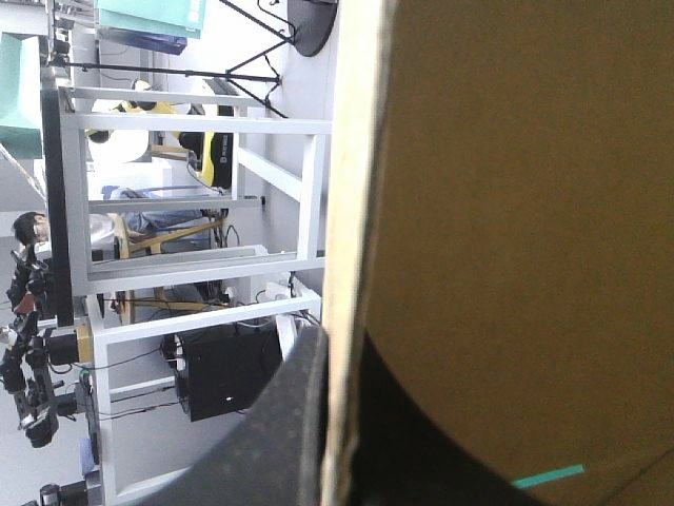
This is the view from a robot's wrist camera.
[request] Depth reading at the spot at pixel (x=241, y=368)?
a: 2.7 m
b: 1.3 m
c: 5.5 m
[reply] a
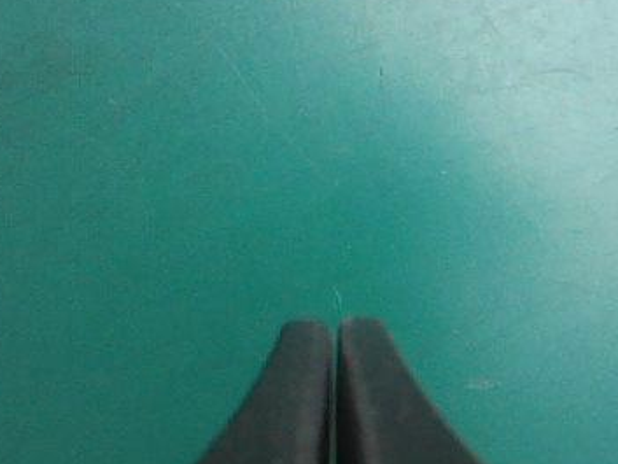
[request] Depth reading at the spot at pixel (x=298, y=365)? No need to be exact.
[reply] 0.1 m.
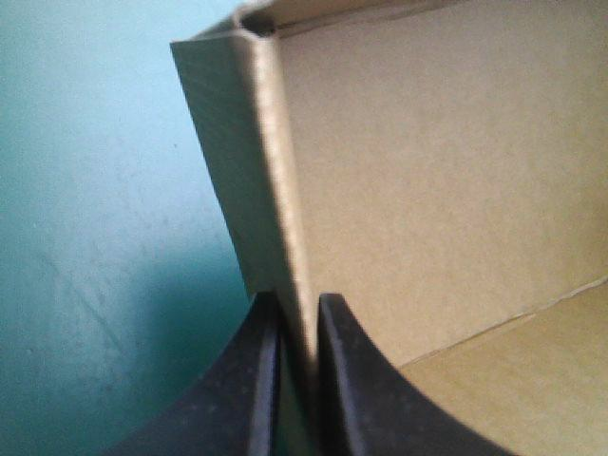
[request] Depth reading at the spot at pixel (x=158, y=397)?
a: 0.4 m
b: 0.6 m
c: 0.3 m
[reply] c
